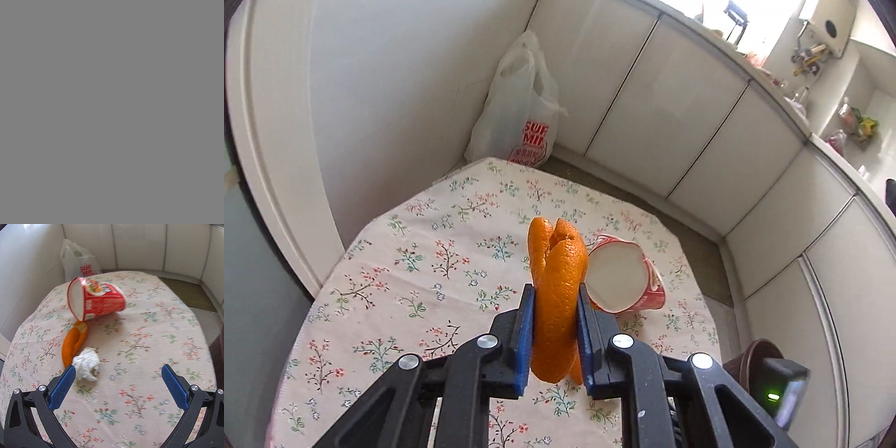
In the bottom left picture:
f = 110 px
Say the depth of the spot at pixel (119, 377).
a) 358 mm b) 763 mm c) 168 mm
c)
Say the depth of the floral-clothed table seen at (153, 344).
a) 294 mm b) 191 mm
b)
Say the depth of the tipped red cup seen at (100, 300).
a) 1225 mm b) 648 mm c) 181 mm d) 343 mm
c)
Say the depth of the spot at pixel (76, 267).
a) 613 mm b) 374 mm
a)
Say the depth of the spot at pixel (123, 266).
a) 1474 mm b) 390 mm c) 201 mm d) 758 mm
d)
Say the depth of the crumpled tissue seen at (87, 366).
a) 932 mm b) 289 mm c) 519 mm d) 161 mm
d)
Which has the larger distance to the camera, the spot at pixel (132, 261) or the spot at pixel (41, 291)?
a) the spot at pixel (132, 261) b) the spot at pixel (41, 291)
a)
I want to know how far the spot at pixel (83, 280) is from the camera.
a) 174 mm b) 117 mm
a)
